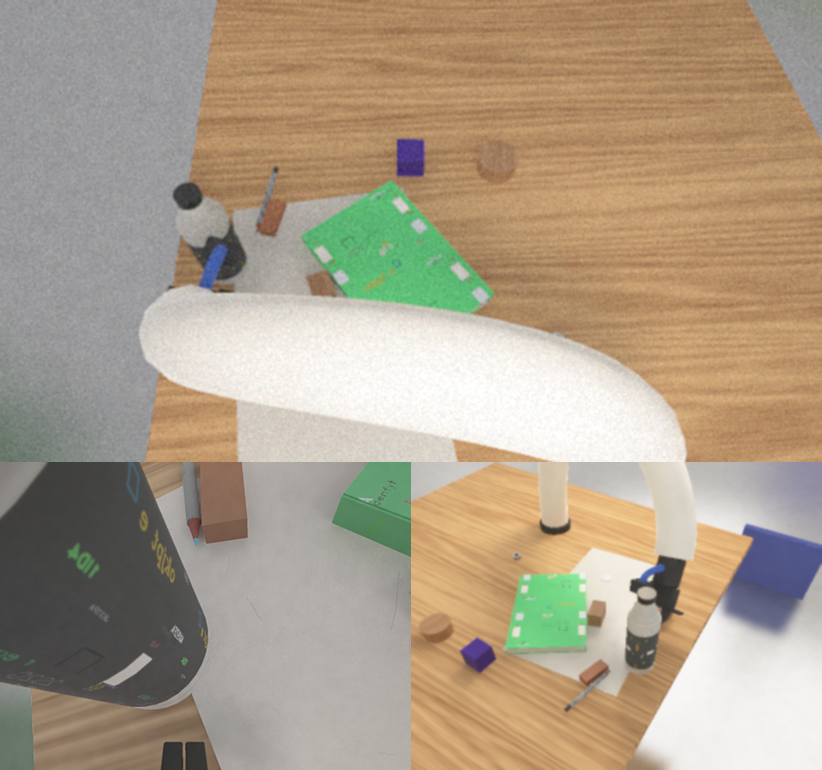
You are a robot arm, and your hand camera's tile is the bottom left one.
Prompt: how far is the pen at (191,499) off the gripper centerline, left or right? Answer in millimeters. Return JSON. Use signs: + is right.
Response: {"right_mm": 5}

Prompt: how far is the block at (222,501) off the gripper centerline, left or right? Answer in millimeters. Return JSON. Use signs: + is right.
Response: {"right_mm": 20}

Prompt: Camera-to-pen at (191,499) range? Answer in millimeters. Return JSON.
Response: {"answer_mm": 150}

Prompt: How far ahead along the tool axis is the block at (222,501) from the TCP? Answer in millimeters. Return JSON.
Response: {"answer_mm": 58}

